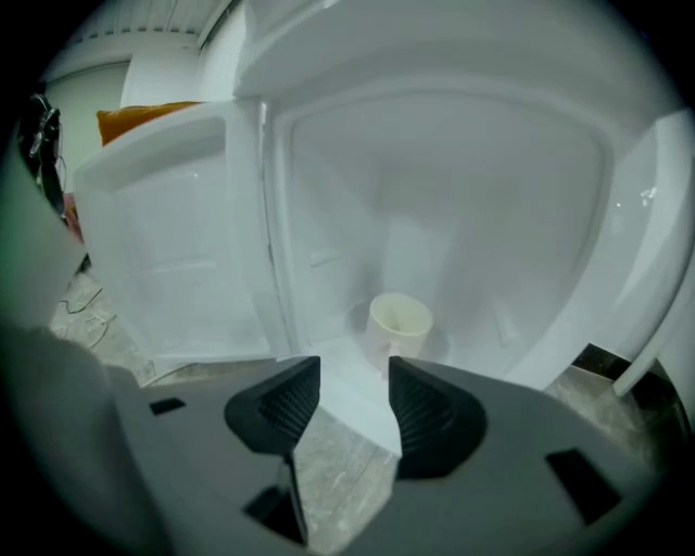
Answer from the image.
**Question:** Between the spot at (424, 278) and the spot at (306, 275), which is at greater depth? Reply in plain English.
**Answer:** The spot at (424, 278) is further.

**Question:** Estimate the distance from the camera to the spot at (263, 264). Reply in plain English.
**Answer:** The depth is 7.2 in.

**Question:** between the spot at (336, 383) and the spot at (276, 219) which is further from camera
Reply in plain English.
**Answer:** The spot at (336, 383) is further away.

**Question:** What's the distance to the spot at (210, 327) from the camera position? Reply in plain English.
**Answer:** It's about 8.1 in away.

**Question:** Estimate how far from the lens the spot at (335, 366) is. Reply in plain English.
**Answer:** That's 9.6 in.

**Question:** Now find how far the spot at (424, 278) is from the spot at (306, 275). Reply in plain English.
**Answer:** Estimated: 7.6 in.

